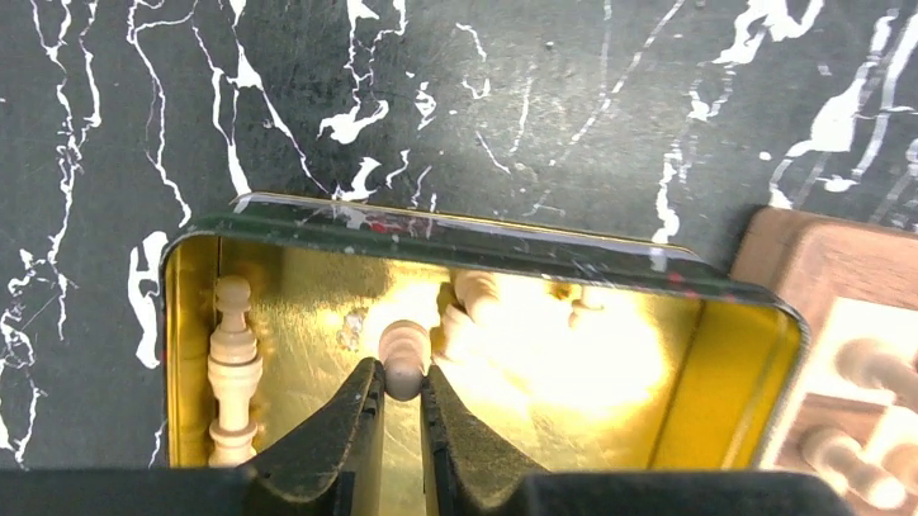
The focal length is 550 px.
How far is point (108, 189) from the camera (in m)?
0.18
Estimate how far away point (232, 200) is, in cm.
18.3
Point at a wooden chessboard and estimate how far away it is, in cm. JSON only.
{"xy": [865, 278], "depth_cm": 16.8}
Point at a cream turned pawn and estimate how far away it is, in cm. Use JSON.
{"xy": [235, 361], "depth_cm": 18.1}
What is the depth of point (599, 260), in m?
0.15
